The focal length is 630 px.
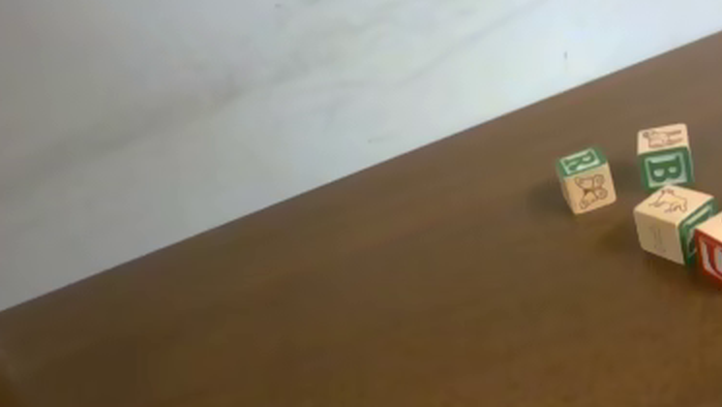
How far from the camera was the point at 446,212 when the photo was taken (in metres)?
0.498

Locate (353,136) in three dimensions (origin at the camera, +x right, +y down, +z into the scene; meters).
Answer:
(-0.007, -0.065, 0.621)

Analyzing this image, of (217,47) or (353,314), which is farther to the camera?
(217,47)

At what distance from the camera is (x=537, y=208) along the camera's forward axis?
1.477ft

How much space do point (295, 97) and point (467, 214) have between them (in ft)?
0.711

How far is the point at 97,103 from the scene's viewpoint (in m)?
0.607

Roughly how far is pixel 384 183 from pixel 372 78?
98 mm

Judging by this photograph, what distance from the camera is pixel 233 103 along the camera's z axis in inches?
23.85

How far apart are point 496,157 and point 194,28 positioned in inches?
11.50

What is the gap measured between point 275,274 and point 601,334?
28.1cm

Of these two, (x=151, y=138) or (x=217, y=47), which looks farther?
(x=151, y=138)

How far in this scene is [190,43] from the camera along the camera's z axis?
58.1 centimetres

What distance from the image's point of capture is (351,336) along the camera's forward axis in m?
0.410

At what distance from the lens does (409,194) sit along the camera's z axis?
549 mm

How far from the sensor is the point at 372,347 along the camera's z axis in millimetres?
390

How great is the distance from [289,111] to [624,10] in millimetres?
320

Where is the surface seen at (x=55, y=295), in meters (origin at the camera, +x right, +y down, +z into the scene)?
(-0.333, 0.100, 0.687)

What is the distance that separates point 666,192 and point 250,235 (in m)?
0.381

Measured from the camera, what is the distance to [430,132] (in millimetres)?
619

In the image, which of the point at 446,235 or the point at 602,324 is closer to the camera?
the point at 602,324

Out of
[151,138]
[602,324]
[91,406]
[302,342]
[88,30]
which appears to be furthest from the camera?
[151,138]

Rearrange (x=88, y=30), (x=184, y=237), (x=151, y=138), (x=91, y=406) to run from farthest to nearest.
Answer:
(x=184, y=237) > (x=151, y=138) > (x=88, y=30) > (x=91, y=406)

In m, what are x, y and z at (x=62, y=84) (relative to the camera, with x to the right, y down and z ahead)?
(-0.278, -0.111, 0.599)
